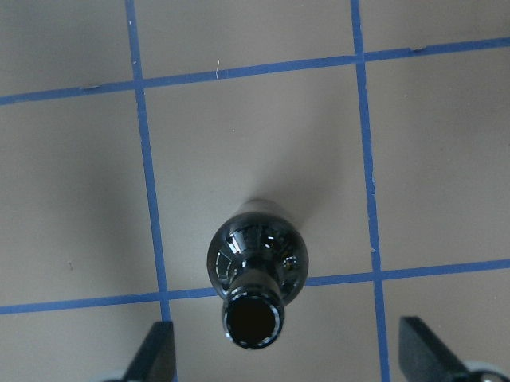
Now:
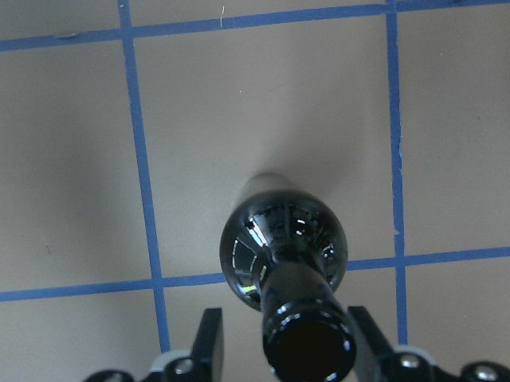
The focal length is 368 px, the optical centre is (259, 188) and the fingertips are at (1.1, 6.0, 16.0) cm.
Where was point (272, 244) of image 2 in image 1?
[244, 252]
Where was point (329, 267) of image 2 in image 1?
[289, 273]
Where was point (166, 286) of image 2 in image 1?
[171, 298]
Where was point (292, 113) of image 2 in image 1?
[278, 147]
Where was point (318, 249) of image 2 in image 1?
[281, 259]
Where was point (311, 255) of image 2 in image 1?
[274, 263]
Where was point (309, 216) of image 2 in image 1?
[277, 234]
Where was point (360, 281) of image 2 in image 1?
[343, 293]
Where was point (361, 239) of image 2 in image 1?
[342, 256]
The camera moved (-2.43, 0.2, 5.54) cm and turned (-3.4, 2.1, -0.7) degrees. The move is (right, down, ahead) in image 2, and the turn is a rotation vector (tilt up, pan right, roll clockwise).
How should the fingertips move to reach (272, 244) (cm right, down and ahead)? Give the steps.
Match in image 1: (244, 252)
Lens distortion: small
With the camera's turn undone = (244, 252) rotated by (3.4, -2.1, 0.7) degrees = (230, 230)
Parallax in x = 230 - 272 = -42 px
Pixels from centre = 230 - 259 = -29 px
Depth = (focal length × move right - pixels from centre × move ahead) / parallax = (368 × (-2.43) - (-29) × 5.54) / (-42) = (-894.24 - (-160.66)) / (-42) = -733.58 / (-42) = 17.5 cm
Right of the camera = (x - centre x) × depth / focal length = (272 - 259) × 17.5 / 368 = 0.6 cm
Down from the camera = (y - centre y) × depth / focal length = (244 - 188) × 17.5 / 368 = 2.7 cm
From the fingertips = (right, down, depth) - fingertips = (0.6, 2.7, 17.5) - (1.1, 6.0, 16.0) = (-0.5, -3.3, 1.5) cm
Is that point where the fingertips would close? no
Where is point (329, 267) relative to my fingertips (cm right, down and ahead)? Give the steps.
Match in image 1: (289, 273)
Lens distortion: small
With the camera's turn undone = (289, 273) rotated by (3.4, -2.1, 0.7) degrees = (274, 250)
Parallax in x = 274 - 329 = -55 px
Pixels from centre = 274 - 259 = 15 px
Depth = (focal length × move right - pixels from centre × move ahead) / parallax = (368 × (-2.43) - 15 × 5.54) / (-55) = (-894.24 - 83.1) / (-55) = -977.34 / (-55) = 17.8 cm
Right of the camera = (x - centre x) × depth / focal length = (329 - 259) × 17.8 / 368 = 3.4 cm
Down from the camera = (y - centre y) × depth / focal length = (267 - 188) × 17.8 / 368 = 3.8 cm
From the fingertips = (right, down, depth) - fingertips = (3.4, 3.8, 17.8) - (1.1, 6.0, 16.0) = (2.3, -2.2, 1.8) cm
Is that point where the fingertips would close? no
